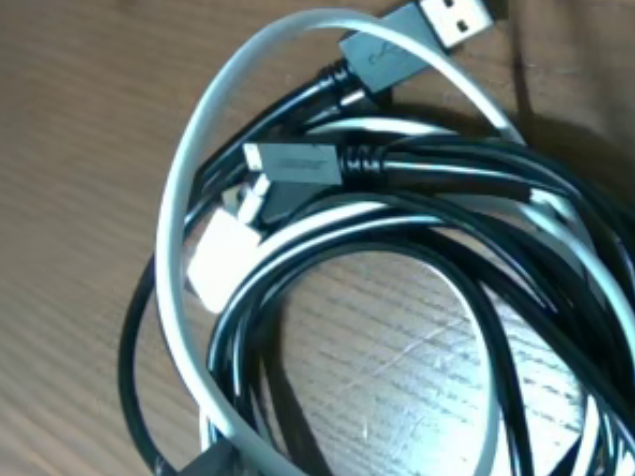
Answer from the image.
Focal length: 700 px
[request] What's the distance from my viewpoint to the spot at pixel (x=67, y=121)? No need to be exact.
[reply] approx. 23 cm
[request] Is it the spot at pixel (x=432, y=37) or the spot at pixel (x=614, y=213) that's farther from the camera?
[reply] the spot at pixel (x=432, y=37)
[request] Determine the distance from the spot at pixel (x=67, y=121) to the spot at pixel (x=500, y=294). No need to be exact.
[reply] approx. 16 cm
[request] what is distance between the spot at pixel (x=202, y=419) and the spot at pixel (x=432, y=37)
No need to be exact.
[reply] approx. 12 cm
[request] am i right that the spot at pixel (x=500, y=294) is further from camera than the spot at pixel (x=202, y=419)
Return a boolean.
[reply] false
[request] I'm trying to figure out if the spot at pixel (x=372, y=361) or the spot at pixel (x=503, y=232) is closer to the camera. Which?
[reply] the spot at pixel (x=503, y=232)
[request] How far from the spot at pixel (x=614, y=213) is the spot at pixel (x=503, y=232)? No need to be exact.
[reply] approx. 2 cm
